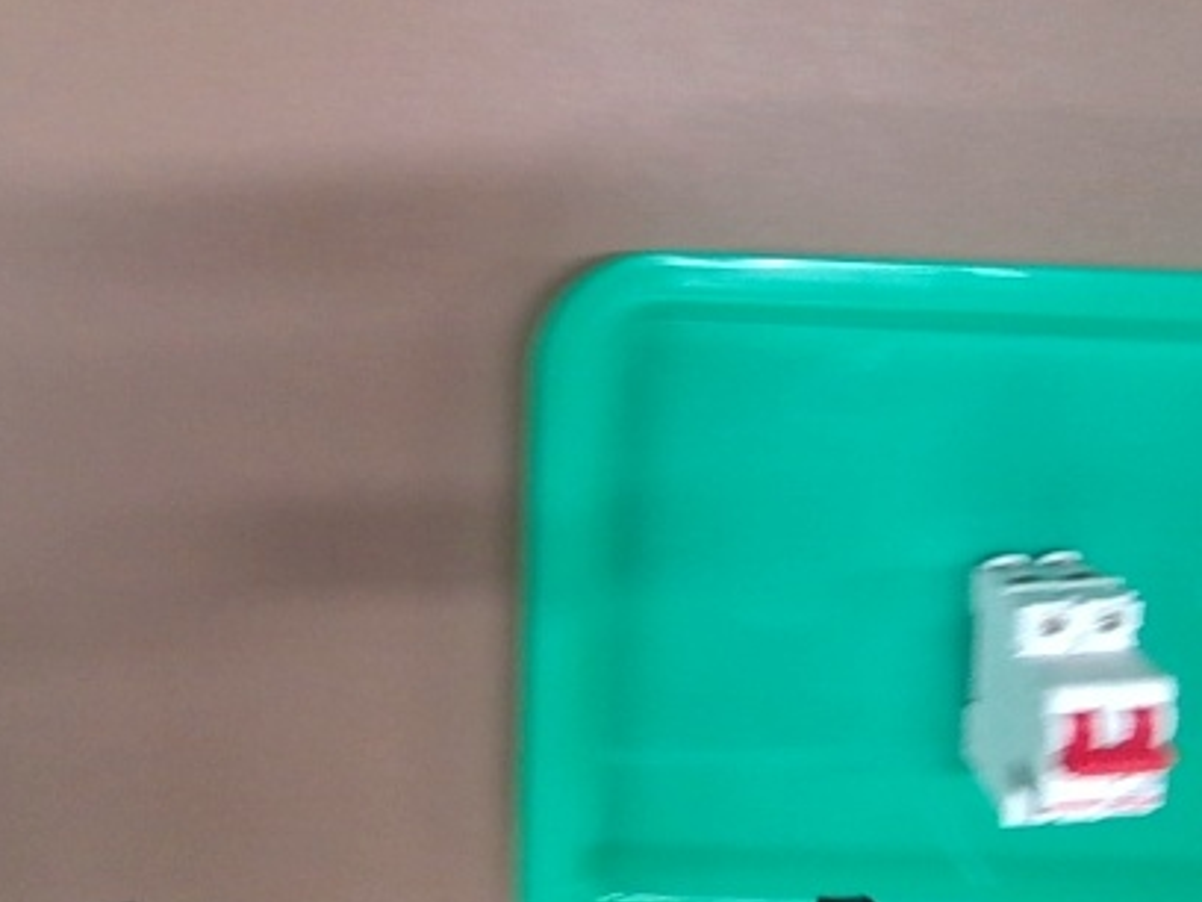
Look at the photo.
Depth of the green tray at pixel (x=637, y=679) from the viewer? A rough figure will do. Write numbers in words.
forty centimetres
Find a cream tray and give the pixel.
cream tray not visible
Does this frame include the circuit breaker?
yep
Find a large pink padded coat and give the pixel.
no large pink padded coat in this image
